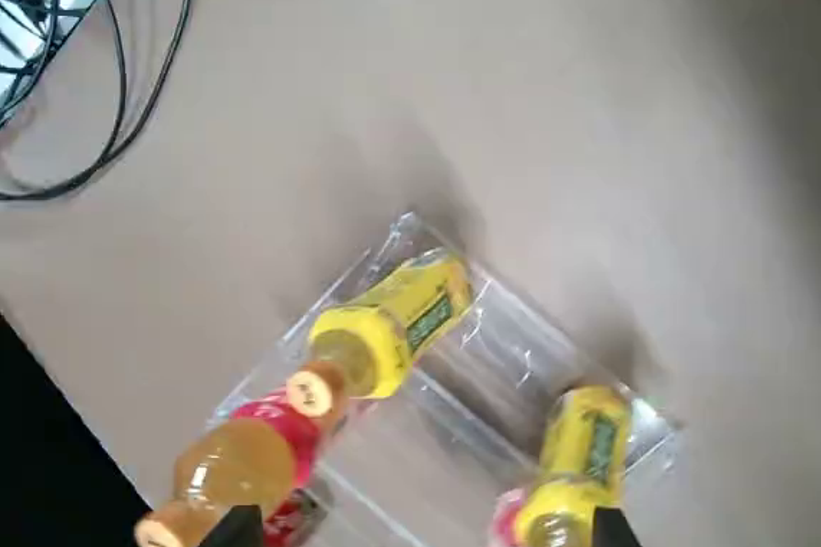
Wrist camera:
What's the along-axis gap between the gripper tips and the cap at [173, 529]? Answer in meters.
0.120 m
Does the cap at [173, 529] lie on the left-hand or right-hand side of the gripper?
left
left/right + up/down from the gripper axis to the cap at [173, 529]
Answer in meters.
0.142 m left, 0.066 m down
